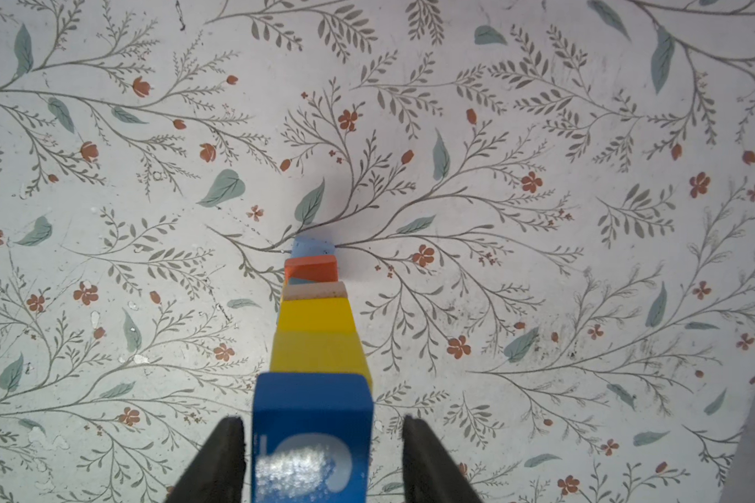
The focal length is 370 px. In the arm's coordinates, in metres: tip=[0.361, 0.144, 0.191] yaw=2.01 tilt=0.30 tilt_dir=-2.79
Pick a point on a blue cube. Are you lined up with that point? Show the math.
Blue cube: pixel (310, 445)
Going straight down, the gripper lands at: (319, 440)
Error right in the picture ≈ -0.003 m
Error up in the picture ≈ 0.003 m
Picture right, in the arm's axes = (cos(yaw), sin(yaw)) = (cos(2.01), sin(2.01)) = (-0.425, 0.905)
Picture up, in the arm's axes = (-sin(yaw), cos(yaw)) = (-0.905, -0.425)
Move = error right × picture right + error up × picture up = -0.003 × (-0.425, 0.905) + 0.003 × (-0.905, -0.425) = (-0.001, -0.004) m
New position = tip + move = (0.361, 0.144) + (-0.001, -0.004) = (0.360, 0.140) m
Length of the move = √((-0.001)² + (-0.004)²) = 0.004 m
Lined up (within 0.02 m)? 0.004 < 0.02, so yes
